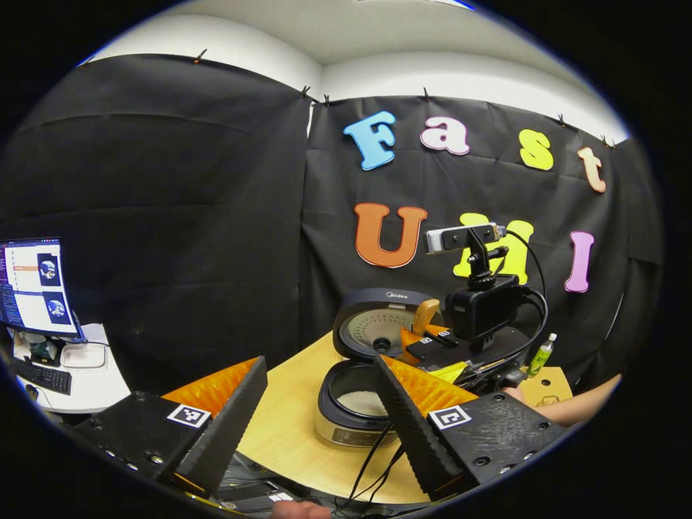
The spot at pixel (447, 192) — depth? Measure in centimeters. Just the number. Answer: 86.0
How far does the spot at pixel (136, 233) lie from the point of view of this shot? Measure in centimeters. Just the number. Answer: 47.2
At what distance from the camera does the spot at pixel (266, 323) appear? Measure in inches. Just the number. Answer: 37.4
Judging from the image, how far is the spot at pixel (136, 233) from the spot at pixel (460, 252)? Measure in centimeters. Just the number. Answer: 115.7
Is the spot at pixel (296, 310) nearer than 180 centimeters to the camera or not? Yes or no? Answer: yes
